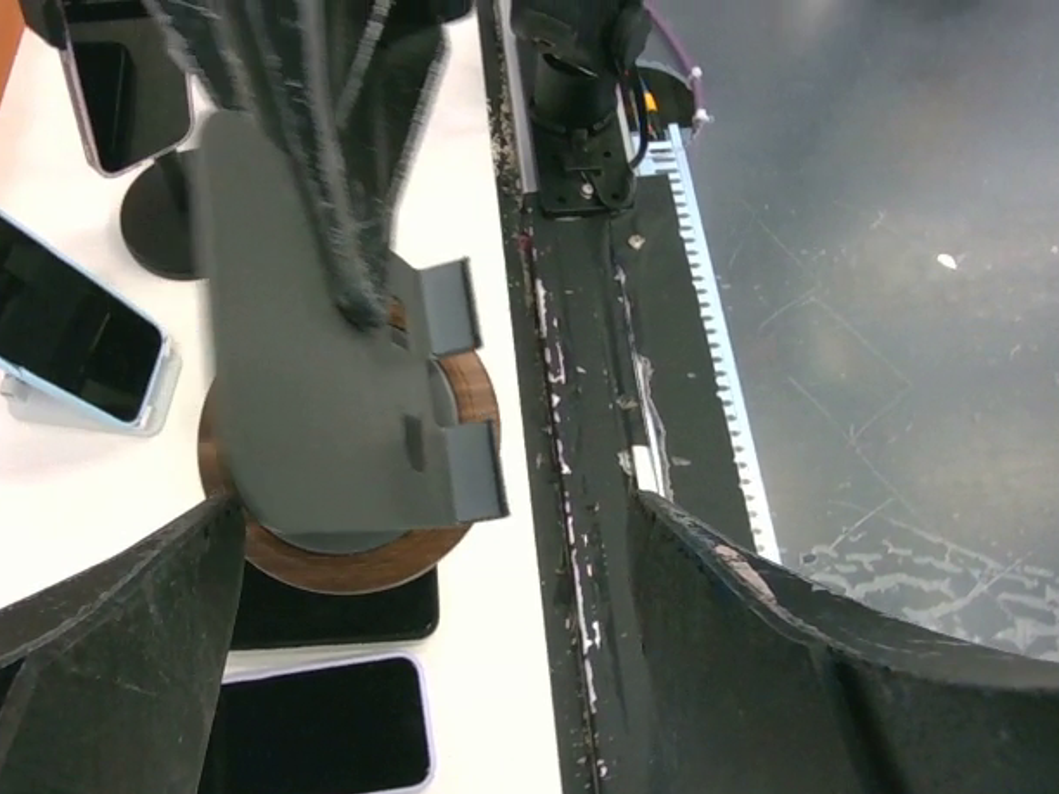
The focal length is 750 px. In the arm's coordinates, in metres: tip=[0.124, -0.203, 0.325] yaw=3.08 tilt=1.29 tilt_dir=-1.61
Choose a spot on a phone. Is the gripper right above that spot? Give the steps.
Phone: at (6, 298)
Going straight down, the gripper lands at: (437, 529)
Offset right in the picture ≈ -0.241 m
Offset up in the picture ≈ 0.173 m
Picture right, in the arm's axes = (cos(yaw), sin(yaw)) = (cos(3.08), sin(3.08)) = (-0.998, 0.062)
Picture up, in the arm's axes = (-sin(yaw), cos(yaw)) = (-0.062, -0.998)
Move = offset right × picture right + offset up × picture up = -0.241 × (-0.998, 0.062) + 0.173 × (-0.062, -0.998) = (0.230, -0.188) m
New position = tip + move = (0.124, -0.203) + (0.230, -0.188) = (0.354, -0.391) m
Length of the move = √(0.230² + (-0.188)²) = 0.297 m
Lined up (within 0.02 m)? 0.297 ≥ 0.02, so no
